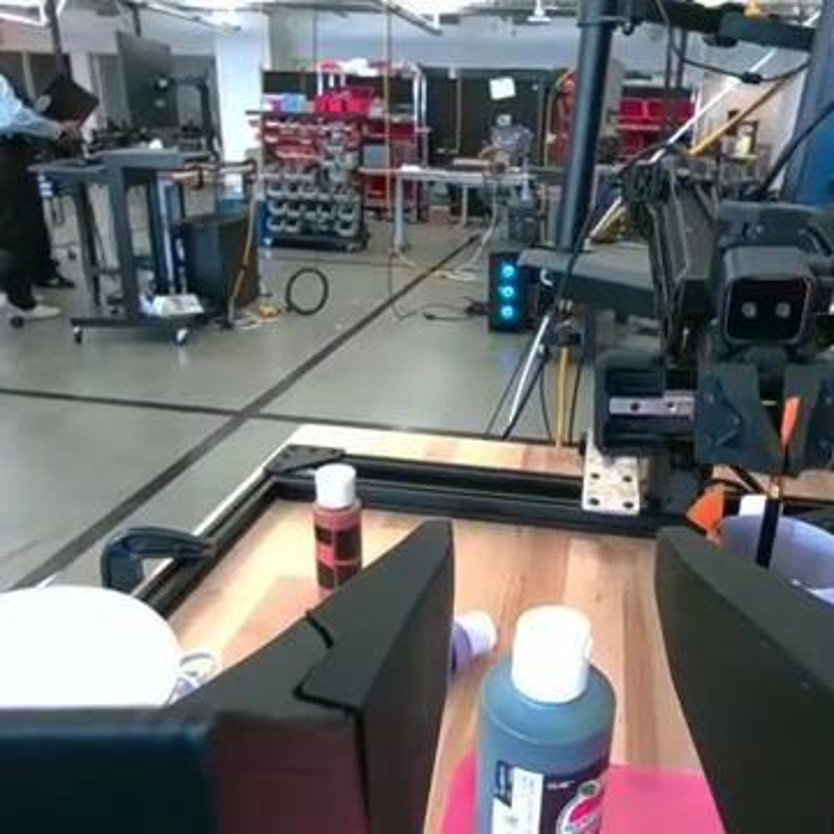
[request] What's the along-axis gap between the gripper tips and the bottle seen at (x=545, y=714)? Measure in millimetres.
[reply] 111 mm
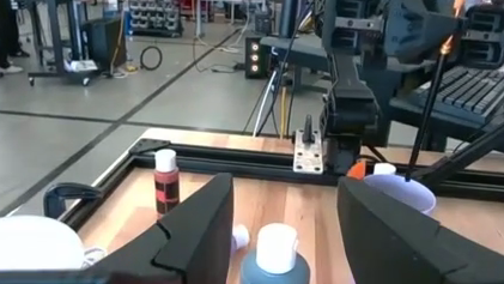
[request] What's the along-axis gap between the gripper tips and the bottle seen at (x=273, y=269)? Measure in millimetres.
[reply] 112 mm
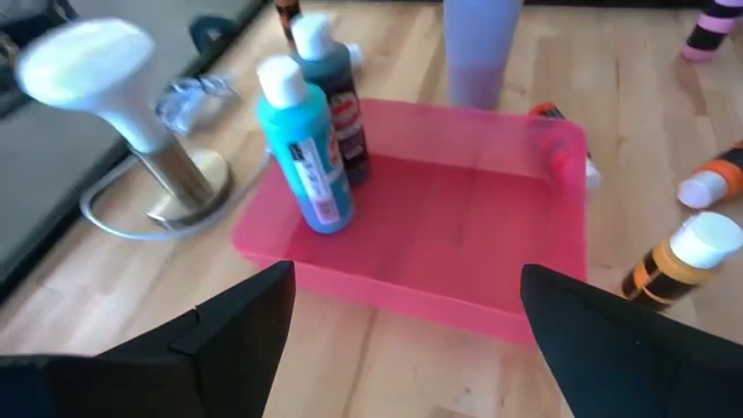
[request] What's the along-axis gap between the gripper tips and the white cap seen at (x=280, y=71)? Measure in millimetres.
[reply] 156 mm
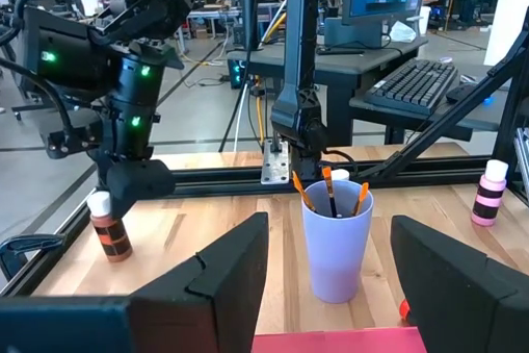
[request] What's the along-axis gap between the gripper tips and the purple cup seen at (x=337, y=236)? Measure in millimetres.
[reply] 203 mm
